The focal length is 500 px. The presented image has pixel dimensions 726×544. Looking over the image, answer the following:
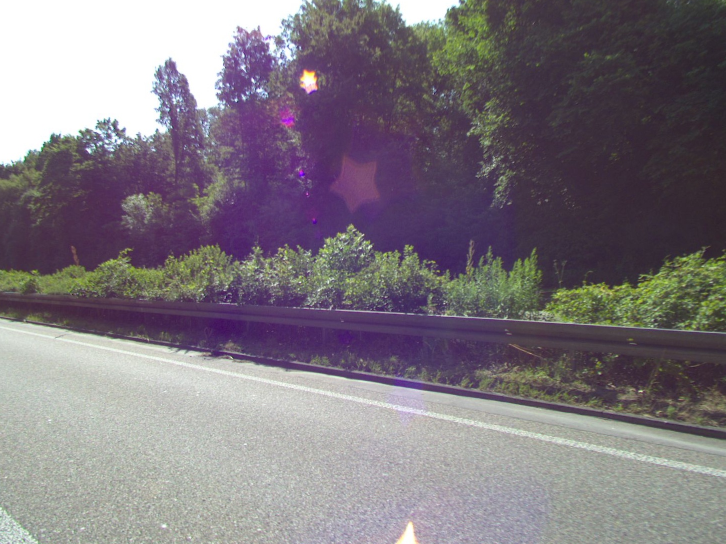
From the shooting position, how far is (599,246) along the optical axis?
21543 mm

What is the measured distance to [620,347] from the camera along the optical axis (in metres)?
5.57

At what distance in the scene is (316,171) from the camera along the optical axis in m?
29.6

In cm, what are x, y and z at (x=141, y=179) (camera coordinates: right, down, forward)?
(-2597, -1054, 5650)

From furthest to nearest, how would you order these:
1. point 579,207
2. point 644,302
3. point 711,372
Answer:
point 579,207
point 644,302
point 711,372

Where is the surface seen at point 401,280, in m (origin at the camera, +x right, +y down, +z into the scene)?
(0.58, 0.12, 7.88)

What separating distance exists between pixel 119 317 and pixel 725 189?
2094cm

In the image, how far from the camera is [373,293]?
837 cm

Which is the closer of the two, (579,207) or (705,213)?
(705,213)

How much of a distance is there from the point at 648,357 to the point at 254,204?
32206 millimetres

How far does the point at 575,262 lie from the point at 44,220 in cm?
5198

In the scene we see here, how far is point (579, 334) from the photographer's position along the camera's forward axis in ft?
19.1

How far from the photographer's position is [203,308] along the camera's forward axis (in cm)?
1004

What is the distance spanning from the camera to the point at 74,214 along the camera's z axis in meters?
49.4

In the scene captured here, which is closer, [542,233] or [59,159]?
[542,233]

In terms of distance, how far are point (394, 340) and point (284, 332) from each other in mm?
2511

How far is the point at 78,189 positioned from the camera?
50628 mm

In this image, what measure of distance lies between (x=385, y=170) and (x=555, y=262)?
9335 mm

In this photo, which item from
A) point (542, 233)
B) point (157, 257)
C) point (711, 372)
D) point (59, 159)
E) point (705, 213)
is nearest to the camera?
point (711, 372)

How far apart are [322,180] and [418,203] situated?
10048 mm

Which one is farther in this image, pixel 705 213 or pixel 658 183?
pixel 705 213

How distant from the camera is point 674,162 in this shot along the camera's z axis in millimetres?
17428

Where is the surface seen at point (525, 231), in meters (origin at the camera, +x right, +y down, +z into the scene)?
(7.81, -1.90, 24.89)
